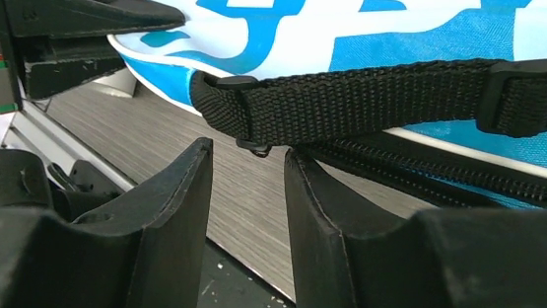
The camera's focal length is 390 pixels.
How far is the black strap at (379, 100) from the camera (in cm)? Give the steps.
True span ≈ 2.0 cm
Edge pixels: (378, 67), (381, 131)
Span in the image = √((381 − 378)² + (131 − 67)²) = 64 px
Depth = focal length × true span ÷ span in the image = 390 × 2.0 ÷ 64 = 12.2 cm
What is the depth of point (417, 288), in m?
0.037
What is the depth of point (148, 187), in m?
0.099
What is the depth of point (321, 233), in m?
0.069
